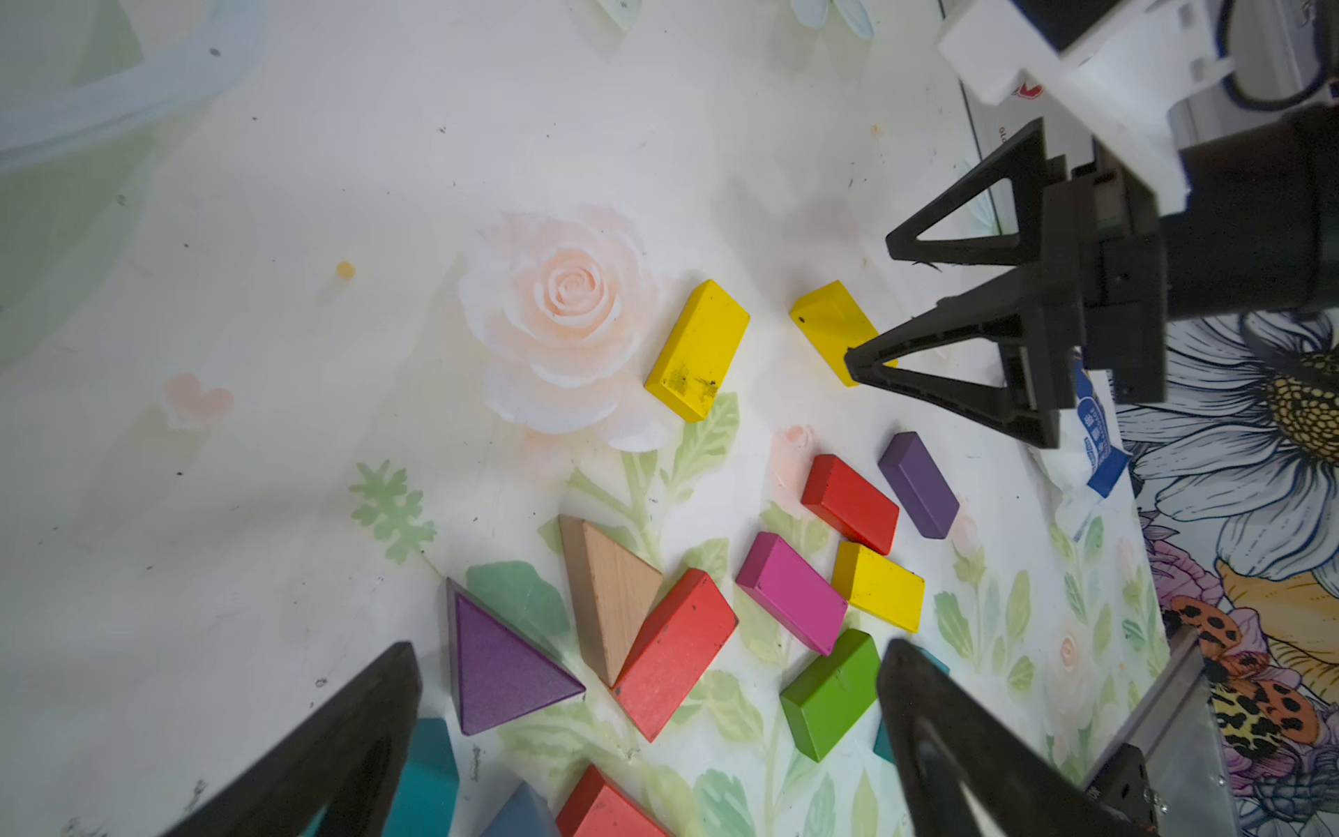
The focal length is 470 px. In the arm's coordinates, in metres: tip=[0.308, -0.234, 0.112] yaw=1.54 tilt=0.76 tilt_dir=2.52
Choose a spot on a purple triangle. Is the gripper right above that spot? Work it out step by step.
Purple triangle: pixel (500, 667)
Spot straight below the gripper: (532, 573)
Gap right in the image ≈ -0.016 m
Gap up in the image ≈ -0.022 m
Image right, in the arm's axes = (cos(yaw), sin(yaw)) = (cos(1.54), sin(1.54)) = (0.031, 1.000)
Image up, in the arm's axes = (-sin(yaw), cos(yaw)) = (-1.000, 0.031)
Move = gap right · image right + gap up · image up = -0.016 · (0.031, 1.000) + (-0.022) · (-1.000, 0.031) = (0.022, -0.017) m
Target = tip + move = (0.308, -0.234) + (0.022, -0.017) = (0.330, -0.251) m
Distance to move = √(0.022² + (-0.017)²) = 0.028 m
Lined up (within 0.02 m)? 0.028 ≥ 0.02, so no
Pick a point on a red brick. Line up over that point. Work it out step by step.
Red brick: pixel (674, 653)
Spot straight below the gripper: (532, 573)
Gap right in the image ≈ 0.058 m
Gap up in the image ≈ -0.033 m
Image right, in the arm's axes = (cos(yaw), sin(yaw)) = (cos(1.54), sin(1.54)) = (0.031, 1.000)
Image up, in the arm's axes = (-sin(yaw), cos(yaw)) = (-1.000, 0.031)
Move = gap right · image right + gap up · image up = 0.058 · (0.031, 1.000) + (-0.033) · (-1.000, 0.031) = (0.035, 0.057) m
Target = tip + move = (0.308, -0.234) + (0.035, 0.057) = (0.343, -0.177) m
Distance to move = √(0.035² + 0.057²) = 0.067 m
Lined up to begin with (within 0.02 m)? 0.067 ≥ 0.02, so no
